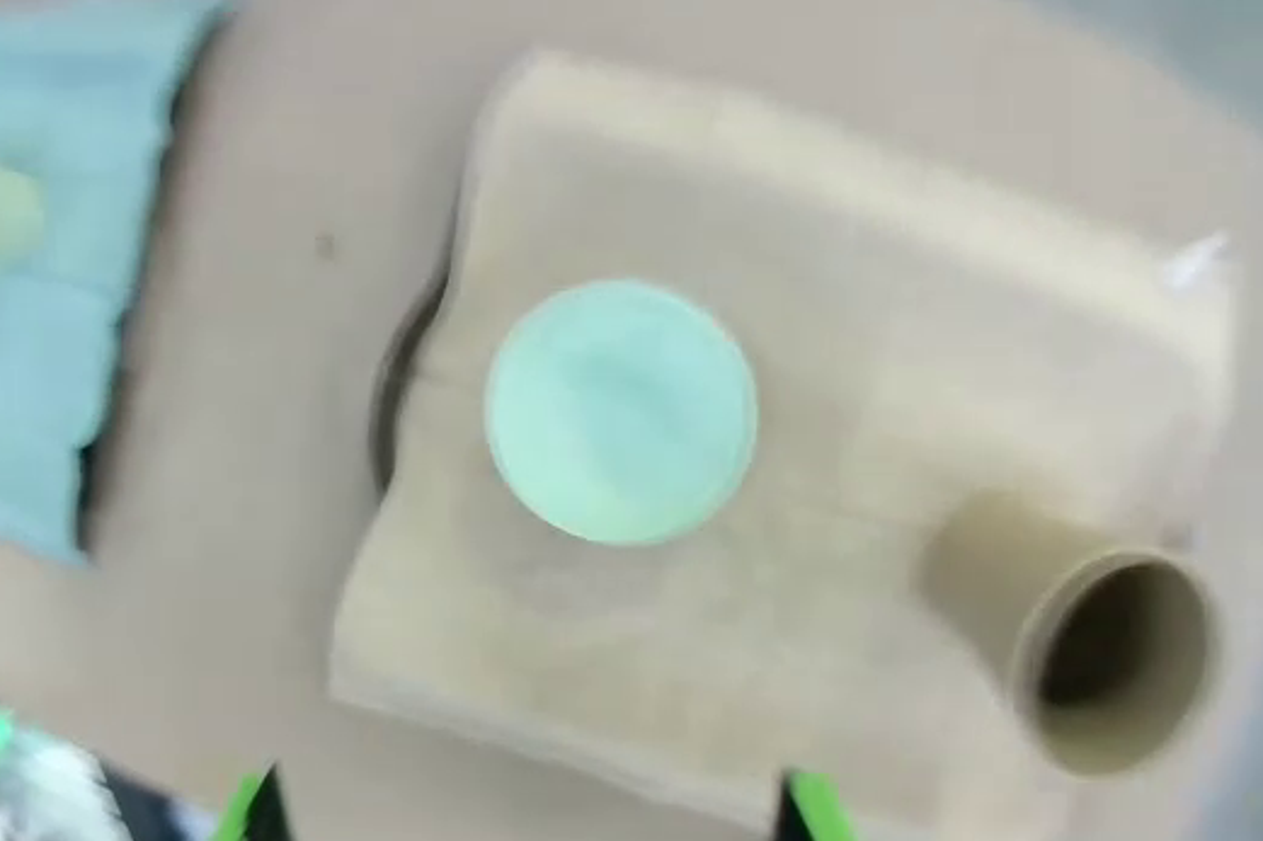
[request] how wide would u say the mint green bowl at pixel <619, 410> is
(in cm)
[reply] Approximately 11.6 centimeters.
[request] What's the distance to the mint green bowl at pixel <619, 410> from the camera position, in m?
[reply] 0.392 meters from the camera.
